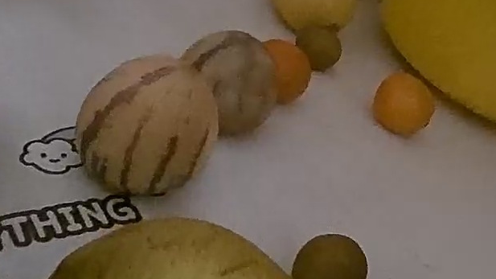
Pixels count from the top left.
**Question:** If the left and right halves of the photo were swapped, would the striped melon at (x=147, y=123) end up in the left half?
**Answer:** no

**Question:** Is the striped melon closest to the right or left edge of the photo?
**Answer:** left

